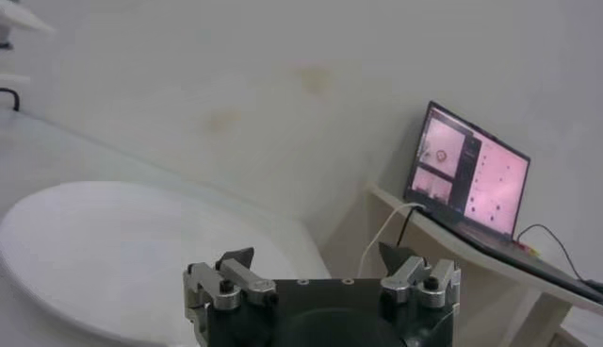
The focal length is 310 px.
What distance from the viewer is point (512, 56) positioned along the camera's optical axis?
31.32 inches

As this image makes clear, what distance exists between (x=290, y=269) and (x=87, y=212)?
0.905ft

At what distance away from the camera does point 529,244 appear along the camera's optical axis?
37.40 inches

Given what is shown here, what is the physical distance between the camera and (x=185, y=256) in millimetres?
388

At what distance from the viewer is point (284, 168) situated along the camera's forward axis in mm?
737

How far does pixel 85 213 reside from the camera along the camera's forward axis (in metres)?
0.360

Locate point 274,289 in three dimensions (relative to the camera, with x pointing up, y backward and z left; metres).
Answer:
(-0.053, -0.148, 0.014)

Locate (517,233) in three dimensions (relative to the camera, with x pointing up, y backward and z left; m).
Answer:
(-0.163, -0.931, -0.648)

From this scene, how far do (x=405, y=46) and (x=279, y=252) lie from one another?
1.843 feet

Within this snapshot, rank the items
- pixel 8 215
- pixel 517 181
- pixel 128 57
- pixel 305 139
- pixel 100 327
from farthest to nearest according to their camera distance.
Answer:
pixel 517 181
pixel 305 139
pixel 128 57
pixel 8 215
pixel 100 327

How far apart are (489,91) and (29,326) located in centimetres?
96.2

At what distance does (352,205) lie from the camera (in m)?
0.807

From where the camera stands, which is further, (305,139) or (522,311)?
(522,311)

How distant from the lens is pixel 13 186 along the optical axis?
371 mm

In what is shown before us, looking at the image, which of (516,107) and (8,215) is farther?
(516,107)

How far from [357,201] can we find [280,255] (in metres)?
0.372

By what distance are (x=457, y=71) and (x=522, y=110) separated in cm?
24.2

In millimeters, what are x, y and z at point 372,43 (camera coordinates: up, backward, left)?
(310, -707, -157)

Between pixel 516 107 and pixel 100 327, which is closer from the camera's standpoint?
pixel 100 327

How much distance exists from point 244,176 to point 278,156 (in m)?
0.091

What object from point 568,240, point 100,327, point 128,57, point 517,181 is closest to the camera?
point 100,327

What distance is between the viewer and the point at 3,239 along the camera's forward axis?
0.245m

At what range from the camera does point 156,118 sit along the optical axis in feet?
2.120
